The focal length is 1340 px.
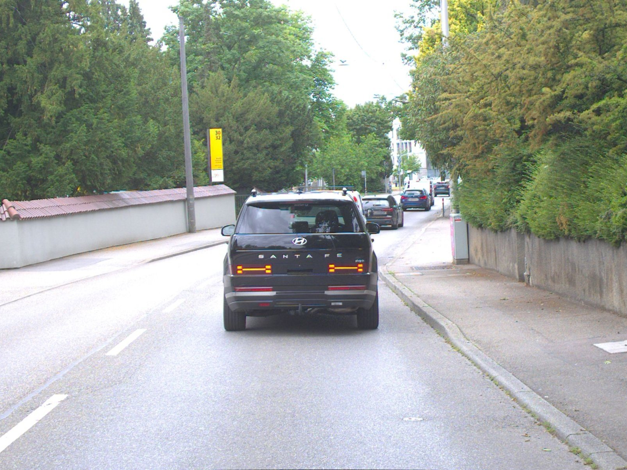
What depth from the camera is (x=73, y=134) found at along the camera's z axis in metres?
45.0

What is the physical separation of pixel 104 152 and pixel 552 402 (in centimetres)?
3575

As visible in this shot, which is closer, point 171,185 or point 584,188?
point 584,188

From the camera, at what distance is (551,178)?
65.0ft

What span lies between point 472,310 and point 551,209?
236 cm

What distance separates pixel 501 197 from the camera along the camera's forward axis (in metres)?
23.7

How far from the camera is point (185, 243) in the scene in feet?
155

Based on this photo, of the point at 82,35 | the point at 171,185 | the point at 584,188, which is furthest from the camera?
the point at 171,185

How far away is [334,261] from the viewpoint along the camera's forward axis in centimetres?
1517

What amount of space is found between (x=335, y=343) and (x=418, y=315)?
12.1 ft

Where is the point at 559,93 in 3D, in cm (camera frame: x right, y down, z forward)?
(301, -172, 1642)

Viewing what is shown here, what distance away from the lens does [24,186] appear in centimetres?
4376

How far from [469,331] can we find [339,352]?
1814 mm

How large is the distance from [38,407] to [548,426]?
377cm

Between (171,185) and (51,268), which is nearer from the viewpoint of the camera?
(51,268)

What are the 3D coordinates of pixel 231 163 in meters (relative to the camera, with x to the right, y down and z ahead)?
(-4.06, -3.51, 66.41)

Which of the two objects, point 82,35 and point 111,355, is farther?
point 82,35

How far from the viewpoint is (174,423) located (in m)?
9.38

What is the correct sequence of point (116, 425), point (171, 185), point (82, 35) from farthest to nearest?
point (171, 185)
point (82, 35)
point (116, 425)

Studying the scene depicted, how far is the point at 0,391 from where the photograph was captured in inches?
444

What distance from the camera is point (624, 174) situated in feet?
50.3

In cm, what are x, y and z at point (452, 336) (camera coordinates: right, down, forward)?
(160, 115, 1538)

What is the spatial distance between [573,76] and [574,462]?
9788 millimetres
